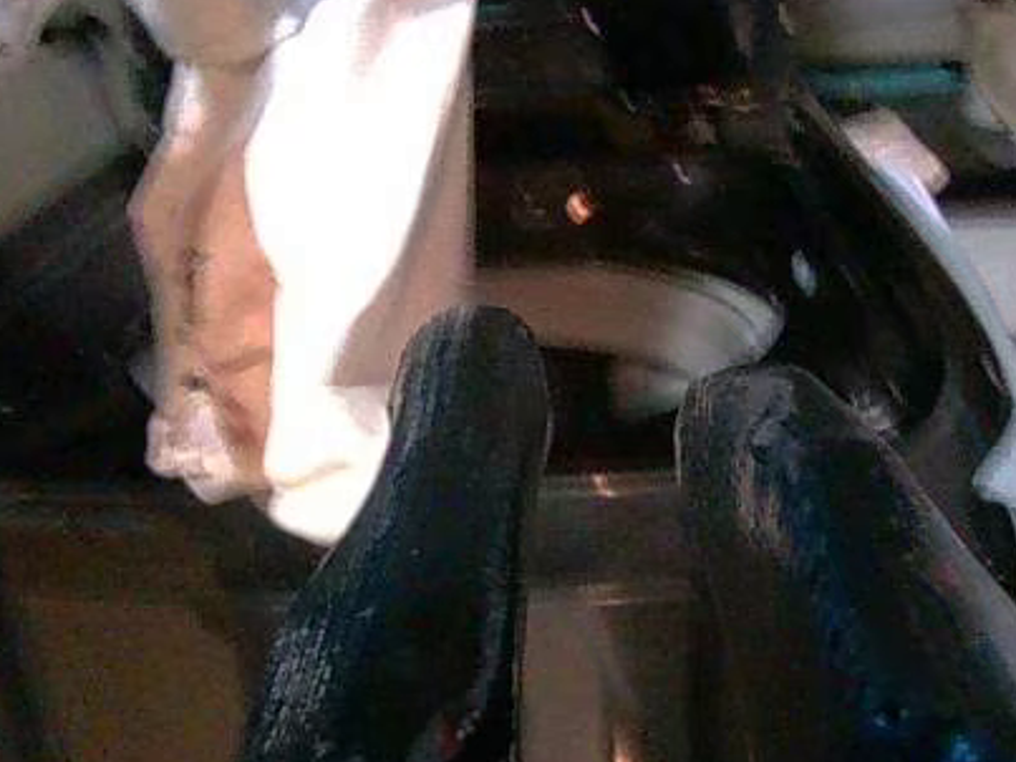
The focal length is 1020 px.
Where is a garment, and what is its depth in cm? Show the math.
Pixel: (326, 155)
Edge pixels: (167, 120), (468, 148)
Size in pixels = √((468 − 167)² + (148 − 120)²) = 302 px
Real size ≈ 11.0 cm
Depth = focal length × real size / size in pixels = 1020 × 11.0 / 302 = 37.2 cm
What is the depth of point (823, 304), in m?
0.633
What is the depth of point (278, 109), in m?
0.359
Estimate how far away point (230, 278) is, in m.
0.383
